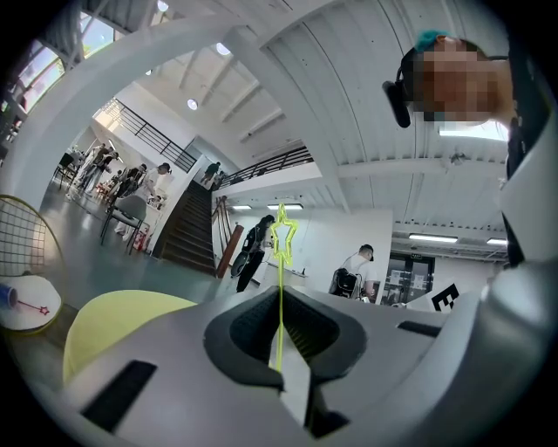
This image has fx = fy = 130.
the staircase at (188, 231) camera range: 2.9 m
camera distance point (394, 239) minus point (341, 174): 1.1 m
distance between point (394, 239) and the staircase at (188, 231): 5.6 m
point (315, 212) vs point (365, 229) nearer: point (365, 229)
